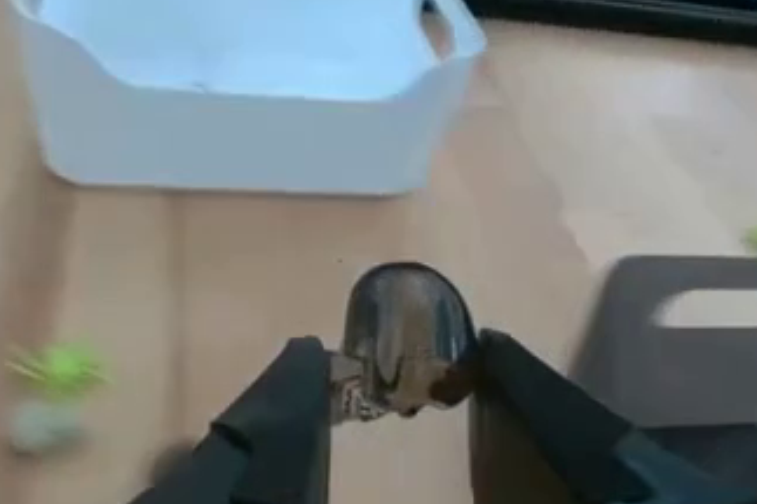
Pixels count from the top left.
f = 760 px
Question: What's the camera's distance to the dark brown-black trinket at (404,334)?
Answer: That's 0.101 meters.

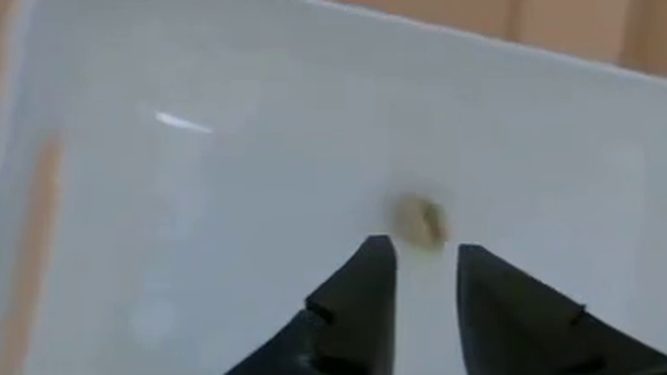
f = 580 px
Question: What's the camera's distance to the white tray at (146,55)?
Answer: That's 0.175 meters.

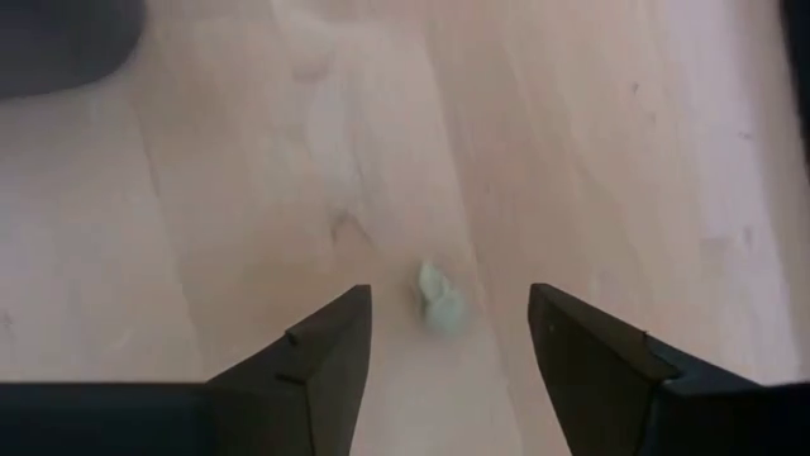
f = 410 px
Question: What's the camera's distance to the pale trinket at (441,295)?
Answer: That's 0.146 meters.

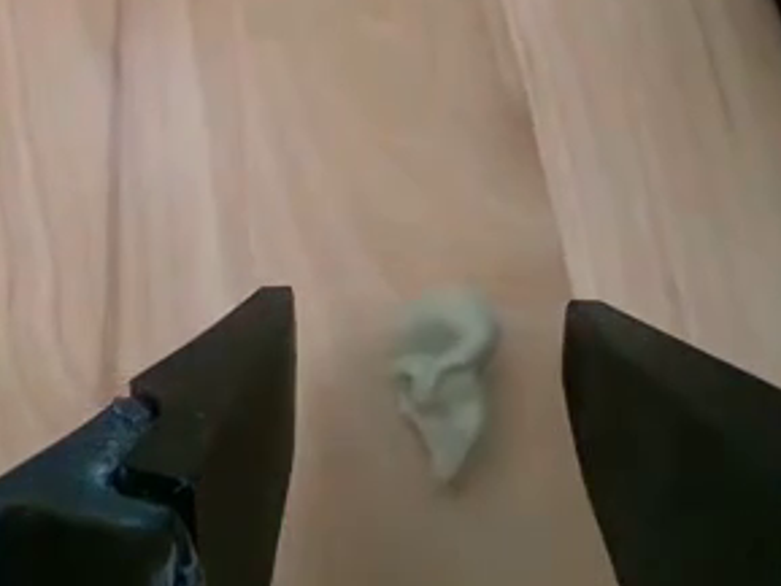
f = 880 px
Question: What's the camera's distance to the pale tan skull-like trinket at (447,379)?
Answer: That's 0.121 meters.

